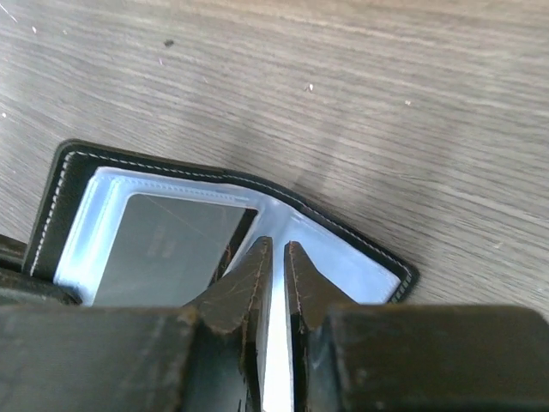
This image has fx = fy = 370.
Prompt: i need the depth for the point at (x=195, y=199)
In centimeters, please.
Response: 14.3 centimetres

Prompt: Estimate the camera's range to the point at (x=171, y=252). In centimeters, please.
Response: 14.9 centimetres

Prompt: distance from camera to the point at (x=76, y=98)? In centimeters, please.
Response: 25.0 centimetres

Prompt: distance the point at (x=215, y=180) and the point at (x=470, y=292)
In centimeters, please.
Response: 10.9 centimetres

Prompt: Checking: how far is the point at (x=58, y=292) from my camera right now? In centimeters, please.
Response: 13.2 centimetres

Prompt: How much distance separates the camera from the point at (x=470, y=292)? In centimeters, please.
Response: 14.4 centimetres

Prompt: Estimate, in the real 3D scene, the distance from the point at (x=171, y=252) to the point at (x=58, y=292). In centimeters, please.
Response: 4.1 centimetres

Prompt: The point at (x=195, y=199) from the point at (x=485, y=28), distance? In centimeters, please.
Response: 12.7 centimetres

